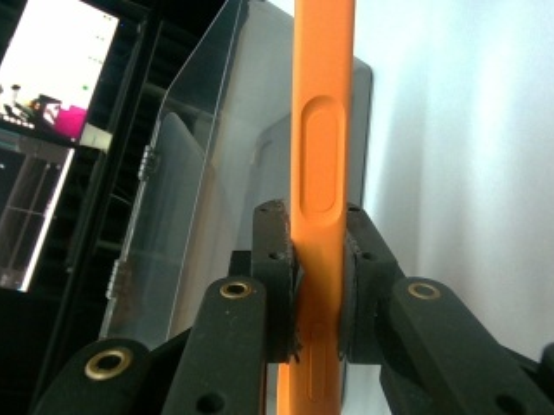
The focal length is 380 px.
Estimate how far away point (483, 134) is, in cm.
16.7
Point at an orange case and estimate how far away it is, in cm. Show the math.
Location: (310, 377)
Opposite edges: (291, 205), (345, 208)
Span in the image = √((345 - 291)² + (208 - 205)²) = 54 px
True span ≈ 1.2 cm
Distance from the camera = focal length × true span / span in the image = 380 × 1.2 / 54 = 8.4 cm
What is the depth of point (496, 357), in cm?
5.5
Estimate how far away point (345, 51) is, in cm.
7.7
